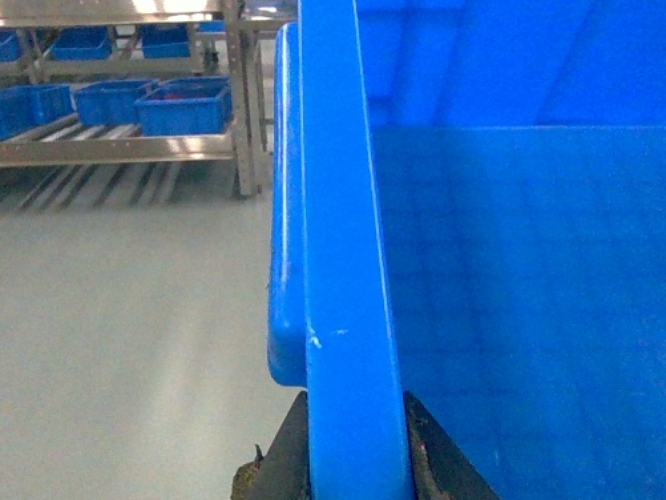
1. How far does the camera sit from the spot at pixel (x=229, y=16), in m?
I'd estimate 1.92 m.
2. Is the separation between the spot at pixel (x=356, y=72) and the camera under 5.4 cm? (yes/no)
no
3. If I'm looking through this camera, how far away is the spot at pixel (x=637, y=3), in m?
0.26 m.
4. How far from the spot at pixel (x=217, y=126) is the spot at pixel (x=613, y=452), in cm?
That's roughly 197 cm.
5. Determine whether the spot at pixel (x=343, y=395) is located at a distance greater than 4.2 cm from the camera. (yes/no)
yes
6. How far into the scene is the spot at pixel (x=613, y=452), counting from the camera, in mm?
236 mm, roughly.
